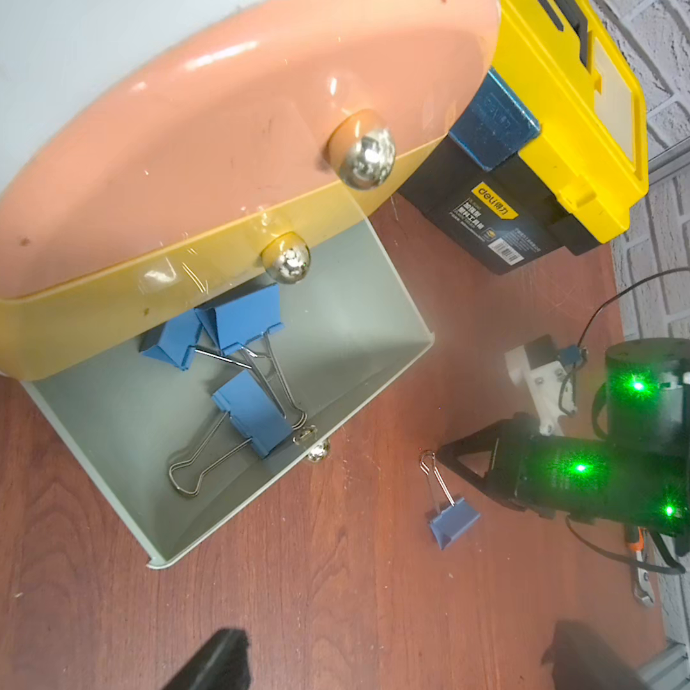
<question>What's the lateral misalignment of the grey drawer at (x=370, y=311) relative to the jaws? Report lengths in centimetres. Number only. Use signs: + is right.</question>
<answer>-2.6</answer>
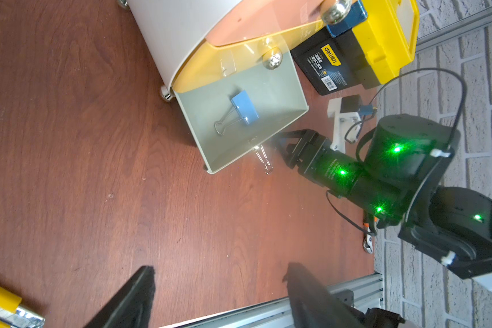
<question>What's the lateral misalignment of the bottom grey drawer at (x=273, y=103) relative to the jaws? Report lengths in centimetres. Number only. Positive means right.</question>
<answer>+9.2</answer>
